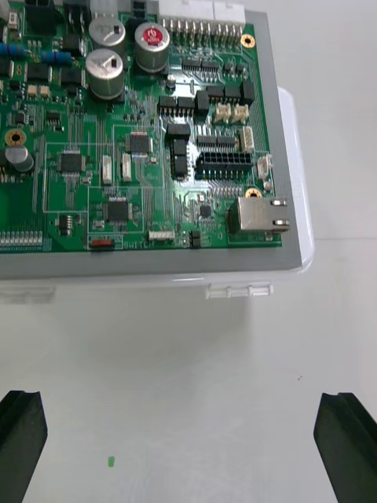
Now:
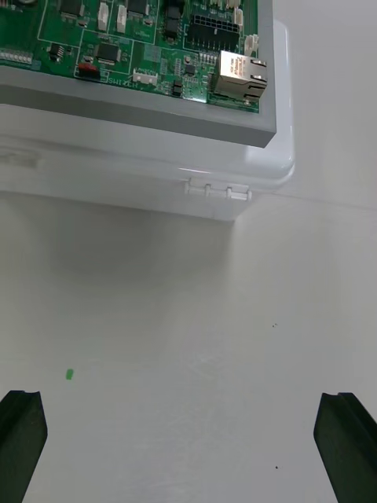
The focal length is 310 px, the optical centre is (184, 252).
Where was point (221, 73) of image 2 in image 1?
[243, 225]
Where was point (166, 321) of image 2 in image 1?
[196, 392]
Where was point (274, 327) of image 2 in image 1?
[300, 380]
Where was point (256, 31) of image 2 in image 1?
[268, 148]
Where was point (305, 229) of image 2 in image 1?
[321, 273]
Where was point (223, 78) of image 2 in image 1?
[244, 230]
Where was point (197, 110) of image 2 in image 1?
[218, 259]
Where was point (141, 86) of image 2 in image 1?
[158, 243]
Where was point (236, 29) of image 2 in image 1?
[248, 159]
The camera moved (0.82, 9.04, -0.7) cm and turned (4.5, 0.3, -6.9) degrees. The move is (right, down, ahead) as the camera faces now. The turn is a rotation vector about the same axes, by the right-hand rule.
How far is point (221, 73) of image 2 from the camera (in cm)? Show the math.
Match in image 1: (243, 225)
Lens distortion: small
With the camera's turn undone = (243, 225) rotated by (-4.5, -0.3, 6.9) degrees = (243, 257)
Disparity in y = 257 - 73 = 184 px
Pixels from centre = 257 - 252 = 5 px
Depth = (focal length * move down - pixels from centre * move ahead) / disparity = (310 * 9.04 - 5 * (-0.7)) / 184 = (2802.4 - (-3.5)) / 184 = 2805.9 / 184 = 15.2 cm
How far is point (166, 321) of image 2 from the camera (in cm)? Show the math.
Match in image 1: (196, 392)
Lens distortion: small
With the camera's turn undone = (196, 392) rotated by (-4.5, -0.3, 6.9) degrees = (176, 423)
Disparity in y = 423 - 321 = 102 px
Pixels from centre = 423 - 252 = 171 px
Depth = (focal length * move down - pixels from centre * move ahead) / disparity = (310 * 9.04 - 171 * (-0.7)) / 102 = (2802.4 - (-119.7)) / 102 = 2922.1 / 102 = 28.6 cm
